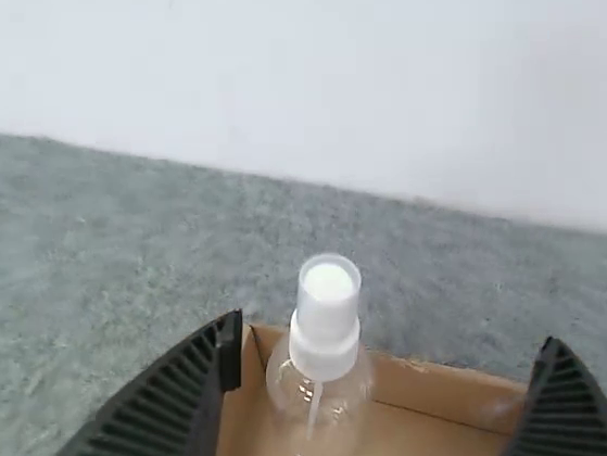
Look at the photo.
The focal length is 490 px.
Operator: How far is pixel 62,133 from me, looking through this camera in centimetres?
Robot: Approx. 48.6 cm
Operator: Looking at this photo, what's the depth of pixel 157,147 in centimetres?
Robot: Approx. 48.1 cm
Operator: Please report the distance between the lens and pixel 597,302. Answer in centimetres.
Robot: Approx. 38.2 cm
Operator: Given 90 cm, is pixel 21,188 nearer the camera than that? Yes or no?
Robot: Yes
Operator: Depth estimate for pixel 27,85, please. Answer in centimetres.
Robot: Approx. 44.4 cm
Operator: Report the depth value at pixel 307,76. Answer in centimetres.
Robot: Approx. 38.7 cm
